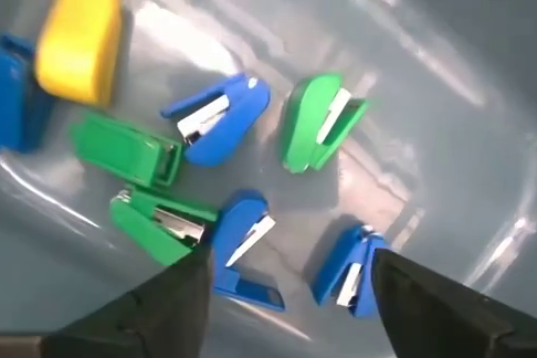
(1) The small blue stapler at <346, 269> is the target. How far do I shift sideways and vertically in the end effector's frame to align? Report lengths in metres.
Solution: Right: 0.028 m and down: 0.030 m
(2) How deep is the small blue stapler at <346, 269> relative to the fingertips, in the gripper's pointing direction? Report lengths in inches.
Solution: 1.8 in
